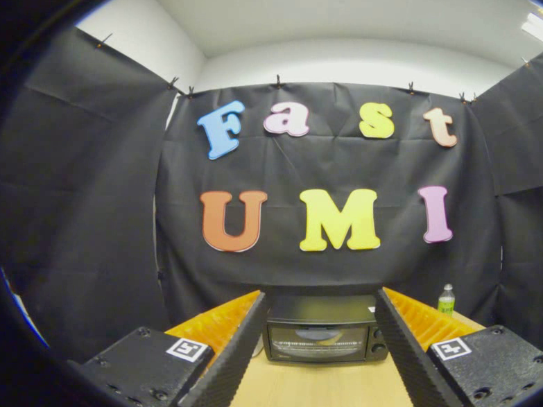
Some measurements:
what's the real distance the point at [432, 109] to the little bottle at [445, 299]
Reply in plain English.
Approximately 122.3 cm.
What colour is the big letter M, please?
Yellow.
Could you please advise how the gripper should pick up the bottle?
Grip its sides gently and keep it upright.
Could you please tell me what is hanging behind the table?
Black cloth with large colourful letters on it hangs behind the table.
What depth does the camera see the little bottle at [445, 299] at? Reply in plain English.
51.2 cm, roughly.
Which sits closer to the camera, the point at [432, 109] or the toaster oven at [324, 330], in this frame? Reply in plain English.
Closer: the toaster oven at [324, 330]
